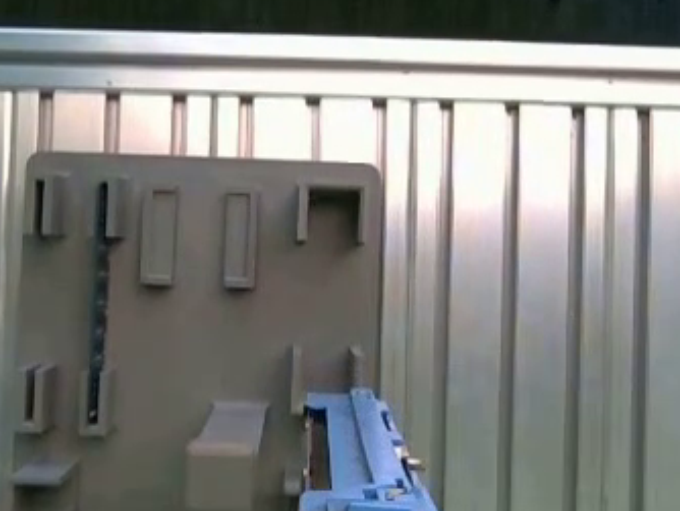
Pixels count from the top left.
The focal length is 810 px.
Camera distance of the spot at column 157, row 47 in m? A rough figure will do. Roughly 0.47 metres
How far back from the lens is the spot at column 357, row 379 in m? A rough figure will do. Roughly 0.45 metres
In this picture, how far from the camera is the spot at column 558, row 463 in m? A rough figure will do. Roughly 0.48 metres
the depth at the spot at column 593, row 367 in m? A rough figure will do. Roughly 0.48 metres
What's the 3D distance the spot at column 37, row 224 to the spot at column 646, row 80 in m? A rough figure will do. Roughly 0.37 metres
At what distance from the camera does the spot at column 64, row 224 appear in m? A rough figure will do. Roughly 0.46 metres
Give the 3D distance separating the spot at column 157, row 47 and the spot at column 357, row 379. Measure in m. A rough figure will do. Roughly 0.23 metres
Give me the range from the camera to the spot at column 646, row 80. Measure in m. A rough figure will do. Roughly 0.48 metres
